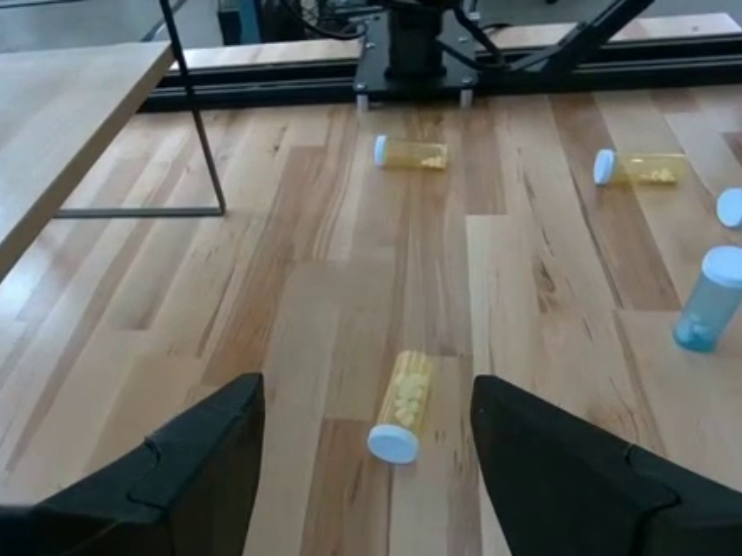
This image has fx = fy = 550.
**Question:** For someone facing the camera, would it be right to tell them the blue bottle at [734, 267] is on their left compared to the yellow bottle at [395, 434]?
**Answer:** yes

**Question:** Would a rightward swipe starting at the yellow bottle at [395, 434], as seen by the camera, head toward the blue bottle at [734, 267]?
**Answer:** yes

